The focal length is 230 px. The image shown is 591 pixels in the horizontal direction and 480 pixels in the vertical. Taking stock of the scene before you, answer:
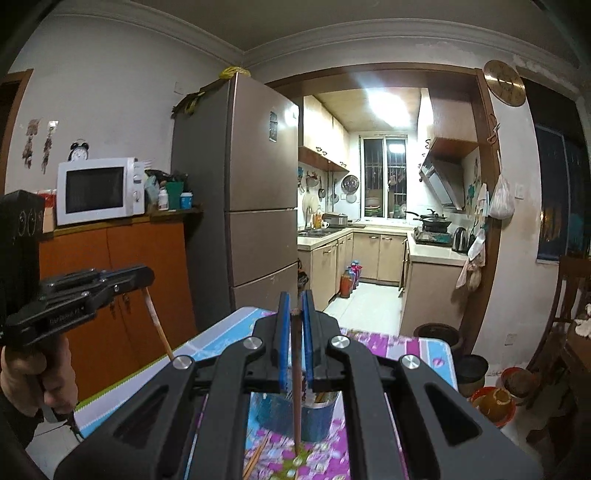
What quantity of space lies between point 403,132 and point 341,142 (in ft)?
3.576

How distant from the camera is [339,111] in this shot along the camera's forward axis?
8.195 ft

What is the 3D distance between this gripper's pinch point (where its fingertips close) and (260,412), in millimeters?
341

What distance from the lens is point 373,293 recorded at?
2.812 metres

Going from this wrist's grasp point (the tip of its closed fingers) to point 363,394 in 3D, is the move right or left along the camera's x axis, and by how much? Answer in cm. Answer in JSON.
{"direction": "right", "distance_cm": 1.8}

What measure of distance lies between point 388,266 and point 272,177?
2.380m

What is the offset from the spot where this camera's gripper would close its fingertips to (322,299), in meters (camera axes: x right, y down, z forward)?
(0.260, 0.517, 2.096)

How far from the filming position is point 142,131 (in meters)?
0.992

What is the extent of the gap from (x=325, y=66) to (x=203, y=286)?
168.3 cm

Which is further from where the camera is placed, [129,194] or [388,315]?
[388,315]

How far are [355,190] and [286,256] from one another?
8.093 ft

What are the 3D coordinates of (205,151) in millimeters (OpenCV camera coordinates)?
(-456, -467, 1010)

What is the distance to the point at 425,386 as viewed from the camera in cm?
5.4

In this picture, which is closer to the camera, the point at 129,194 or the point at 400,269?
the point at 129,194

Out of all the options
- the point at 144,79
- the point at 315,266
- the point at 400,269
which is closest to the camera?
the point at 144,79

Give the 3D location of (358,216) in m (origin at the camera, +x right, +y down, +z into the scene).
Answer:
(0.968, -0.446, 3.472)

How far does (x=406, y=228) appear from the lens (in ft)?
9.785

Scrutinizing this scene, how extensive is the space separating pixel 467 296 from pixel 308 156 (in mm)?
2064

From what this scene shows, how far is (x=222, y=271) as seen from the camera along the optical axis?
1.039 meters

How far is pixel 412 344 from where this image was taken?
1.931ft

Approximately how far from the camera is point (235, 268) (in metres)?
1.010

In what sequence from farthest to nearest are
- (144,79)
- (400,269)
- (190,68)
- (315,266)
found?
(400,269) > (315,266) > (190,68) > (144,79)

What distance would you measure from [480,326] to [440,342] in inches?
35.63

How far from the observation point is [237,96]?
2.840 feet

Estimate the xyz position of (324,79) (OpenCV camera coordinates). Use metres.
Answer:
(0.199, -1.197, 1.317)

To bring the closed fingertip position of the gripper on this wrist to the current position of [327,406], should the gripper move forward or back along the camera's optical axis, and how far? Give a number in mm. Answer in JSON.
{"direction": "forward", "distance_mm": 143}

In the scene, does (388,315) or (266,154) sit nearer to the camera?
(266,154)
